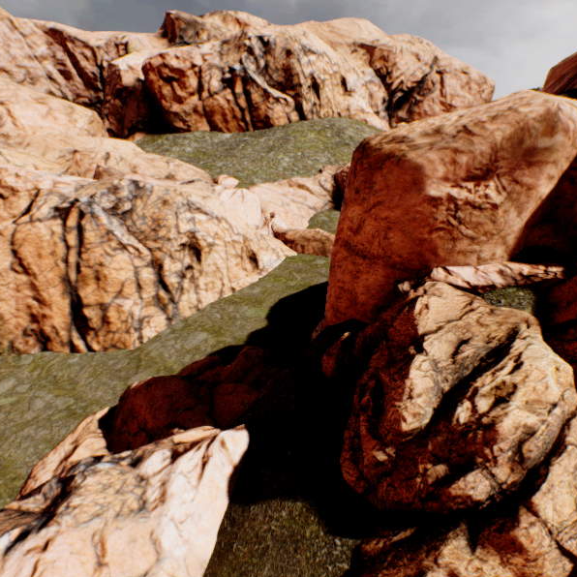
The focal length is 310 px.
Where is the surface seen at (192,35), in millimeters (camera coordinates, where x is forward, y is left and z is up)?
(62515, 18955, 49927)

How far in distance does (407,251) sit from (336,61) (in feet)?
212

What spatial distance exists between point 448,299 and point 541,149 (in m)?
2.84

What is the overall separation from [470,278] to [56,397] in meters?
16.5

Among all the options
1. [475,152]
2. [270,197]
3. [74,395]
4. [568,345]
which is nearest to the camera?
[568,345]

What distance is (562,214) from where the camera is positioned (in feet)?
17.4

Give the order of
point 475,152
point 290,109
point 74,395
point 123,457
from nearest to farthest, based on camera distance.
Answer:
point 475,152 → point 123,457 → point 74,395 → point 290,109

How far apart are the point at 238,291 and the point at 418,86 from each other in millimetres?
69297

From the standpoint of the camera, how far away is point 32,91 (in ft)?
141

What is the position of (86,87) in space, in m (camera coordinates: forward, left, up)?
(63.91, 40.54, 40.35)

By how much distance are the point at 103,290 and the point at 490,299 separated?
17011 mm

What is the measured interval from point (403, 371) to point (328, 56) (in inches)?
2581

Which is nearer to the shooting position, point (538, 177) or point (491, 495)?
point (491, 495)

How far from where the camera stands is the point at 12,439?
12.0m

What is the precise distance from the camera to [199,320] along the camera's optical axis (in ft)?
57.3

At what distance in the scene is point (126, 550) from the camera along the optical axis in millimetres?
4544

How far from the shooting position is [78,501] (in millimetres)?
4880

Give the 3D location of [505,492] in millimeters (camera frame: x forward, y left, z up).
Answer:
(3475, -2505, -2349)

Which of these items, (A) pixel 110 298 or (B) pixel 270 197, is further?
(B) pixel 270 197

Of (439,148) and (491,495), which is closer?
(491,495)

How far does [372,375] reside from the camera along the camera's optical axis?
5.14 m

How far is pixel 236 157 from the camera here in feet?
139

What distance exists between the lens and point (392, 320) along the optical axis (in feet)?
17.4
